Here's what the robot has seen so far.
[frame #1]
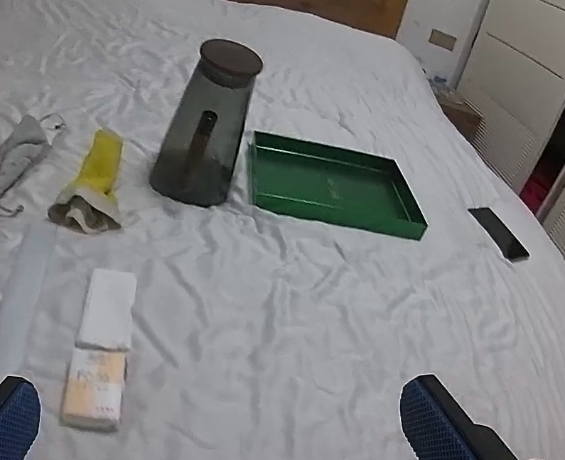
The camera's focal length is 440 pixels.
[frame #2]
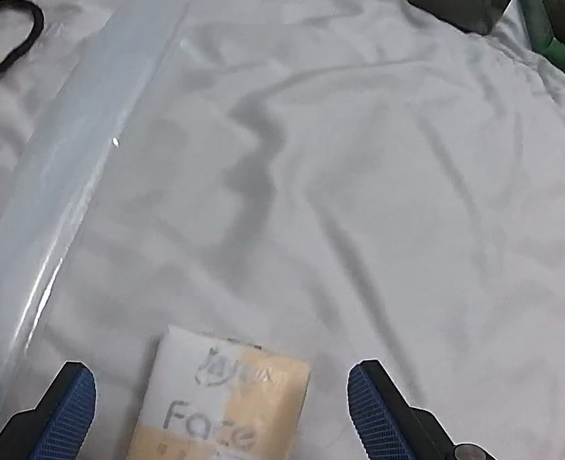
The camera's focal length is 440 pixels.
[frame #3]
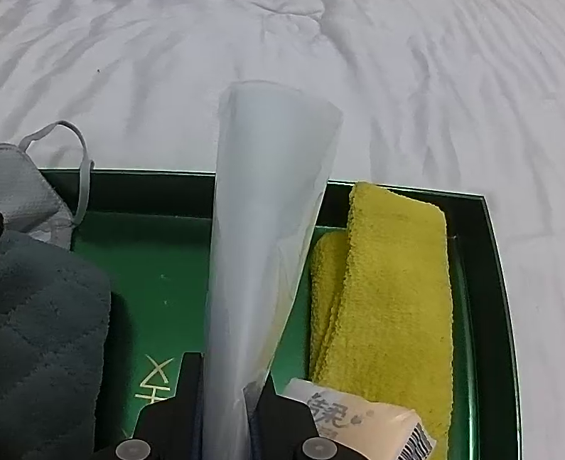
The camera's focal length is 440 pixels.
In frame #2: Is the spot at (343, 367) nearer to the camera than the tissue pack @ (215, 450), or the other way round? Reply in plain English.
The closer one is the tissue pack @ (215, 450).
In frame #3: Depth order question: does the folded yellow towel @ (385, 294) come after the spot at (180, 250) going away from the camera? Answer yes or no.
No.
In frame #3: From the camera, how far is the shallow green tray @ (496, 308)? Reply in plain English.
It's about 18.5 cm away.
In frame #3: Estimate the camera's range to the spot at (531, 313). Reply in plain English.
Its depth is about 20.1 cm.
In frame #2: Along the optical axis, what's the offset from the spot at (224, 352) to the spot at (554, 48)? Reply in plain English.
The spot at (554, 48) sits 15.1 cm further back.
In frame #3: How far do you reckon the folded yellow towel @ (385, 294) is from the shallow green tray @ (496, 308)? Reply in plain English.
Around 6.3 cm, point to point.
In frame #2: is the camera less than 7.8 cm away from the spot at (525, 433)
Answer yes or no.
No.
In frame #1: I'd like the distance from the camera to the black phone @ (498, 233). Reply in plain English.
90.6 cm or so.
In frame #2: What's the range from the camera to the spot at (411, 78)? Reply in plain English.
Around 26.4 cm.
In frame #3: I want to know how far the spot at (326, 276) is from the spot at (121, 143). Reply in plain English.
It comes to 14.0 cm.
